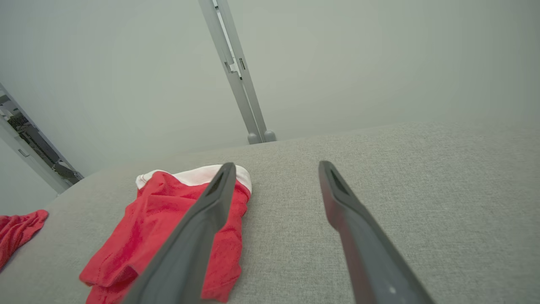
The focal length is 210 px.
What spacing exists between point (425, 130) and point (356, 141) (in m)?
0.110

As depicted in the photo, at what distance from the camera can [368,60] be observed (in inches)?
23.76

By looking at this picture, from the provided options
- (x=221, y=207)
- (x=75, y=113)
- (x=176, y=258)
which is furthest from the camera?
(x=75, y=113)

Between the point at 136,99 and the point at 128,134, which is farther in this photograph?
the point at 128,134

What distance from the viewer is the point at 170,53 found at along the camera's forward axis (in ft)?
2.242

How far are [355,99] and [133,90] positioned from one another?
796mm

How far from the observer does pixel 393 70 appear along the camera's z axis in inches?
23.91

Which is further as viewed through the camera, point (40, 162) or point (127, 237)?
point (40, 162)

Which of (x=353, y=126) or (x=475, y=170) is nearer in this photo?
(x=475, y=170)

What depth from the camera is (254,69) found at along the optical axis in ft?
2.213

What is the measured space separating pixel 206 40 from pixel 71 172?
1.086 metres

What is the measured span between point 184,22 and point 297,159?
579mm

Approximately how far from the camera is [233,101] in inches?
29.47

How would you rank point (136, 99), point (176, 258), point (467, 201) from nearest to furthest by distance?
1. point (176, 258)
2. point (467, 201)
3. point (136, 99)

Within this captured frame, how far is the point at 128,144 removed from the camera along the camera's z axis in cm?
92.5

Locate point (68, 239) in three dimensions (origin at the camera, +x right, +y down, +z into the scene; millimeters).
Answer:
(-338, 148, 334)

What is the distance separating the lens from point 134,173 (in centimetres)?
48.5

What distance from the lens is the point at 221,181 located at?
96 mm

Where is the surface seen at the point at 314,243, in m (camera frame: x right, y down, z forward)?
(0.046, 0.096, 0.216)

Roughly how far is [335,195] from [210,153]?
418mm

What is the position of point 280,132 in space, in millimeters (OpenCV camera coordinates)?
(40, -70, 789)

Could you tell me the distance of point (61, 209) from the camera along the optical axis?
444 millimetres

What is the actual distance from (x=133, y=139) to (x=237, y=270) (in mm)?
920
